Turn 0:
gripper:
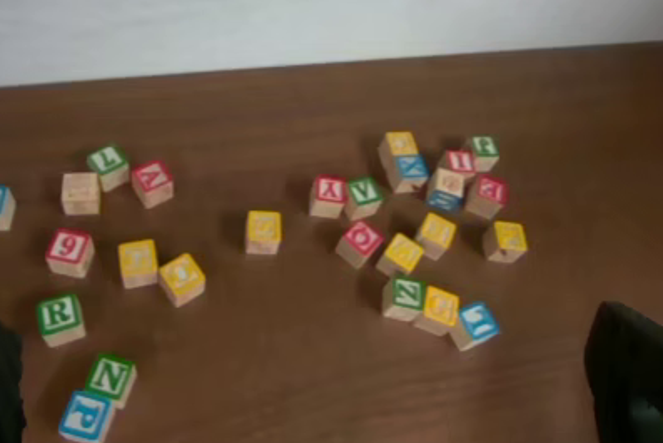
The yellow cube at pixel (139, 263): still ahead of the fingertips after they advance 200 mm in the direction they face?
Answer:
yep
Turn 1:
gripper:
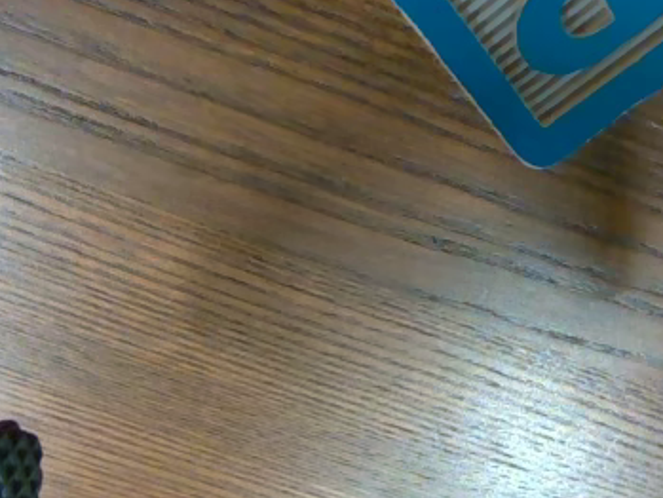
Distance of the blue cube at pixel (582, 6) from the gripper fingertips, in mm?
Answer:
70 mm
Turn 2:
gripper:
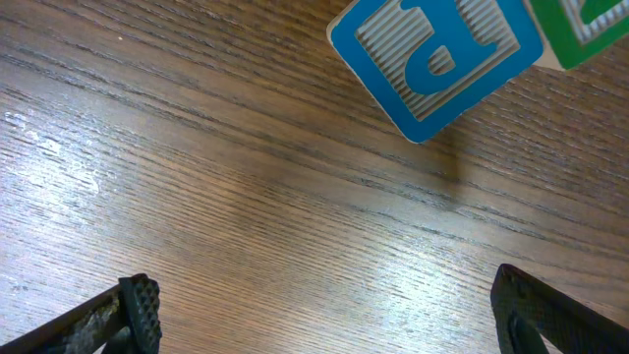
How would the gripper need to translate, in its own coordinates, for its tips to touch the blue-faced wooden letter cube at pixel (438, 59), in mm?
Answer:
24 mm right, then 66 mm up, then 7 mm back
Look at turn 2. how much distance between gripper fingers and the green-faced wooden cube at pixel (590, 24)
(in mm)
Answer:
88 mm
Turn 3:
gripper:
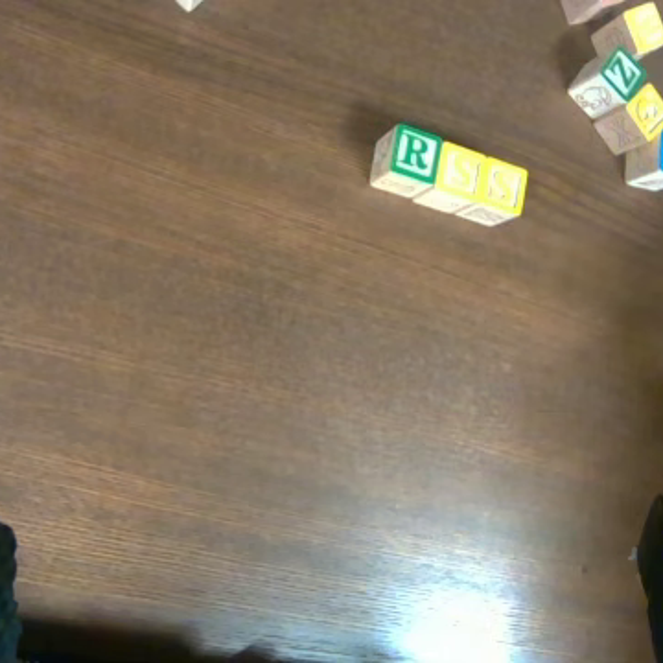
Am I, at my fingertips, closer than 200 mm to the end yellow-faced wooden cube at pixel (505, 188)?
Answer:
nope
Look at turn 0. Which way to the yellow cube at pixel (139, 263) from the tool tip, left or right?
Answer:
left
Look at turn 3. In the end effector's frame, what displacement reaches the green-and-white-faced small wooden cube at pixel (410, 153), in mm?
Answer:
60 mm right, then 12 mm up, then 287 mm forward
